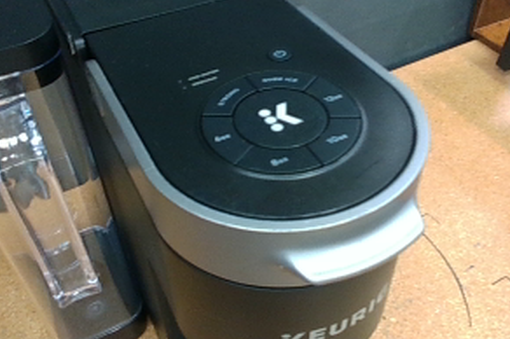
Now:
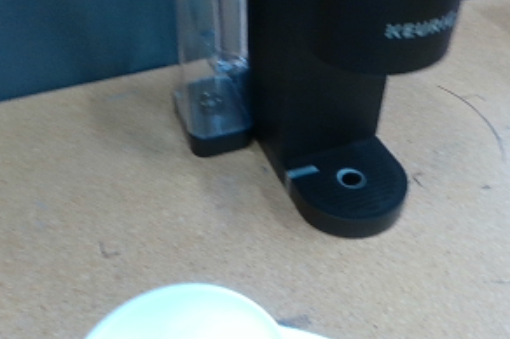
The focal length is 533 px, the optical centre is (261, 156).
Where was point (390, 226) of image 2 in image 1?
out of view
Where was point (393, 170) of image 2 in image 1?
out of view
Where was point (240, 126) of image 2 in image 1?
[126, 318]
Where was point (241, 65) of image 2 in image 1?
[97, 288]
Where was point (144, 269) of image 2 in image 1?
out of view
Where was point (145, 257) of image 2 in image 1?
out of view
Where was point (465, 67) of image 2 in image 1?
hidden
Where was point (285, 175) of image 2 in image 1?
out of view
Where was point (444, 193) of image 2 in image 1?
out of view
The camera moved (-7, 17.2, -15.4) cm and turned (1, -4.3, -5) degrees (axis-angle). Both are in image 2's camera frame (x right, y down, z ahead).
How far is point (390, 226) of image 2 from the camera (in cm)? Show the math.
In image 1: out of view, so can't triangulate
Depth ≈ 54.1 cm
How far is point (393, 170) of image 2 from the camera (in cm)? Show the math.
In image 1: out of view, so can't triangulate
Depth ≈ 56.6 cm
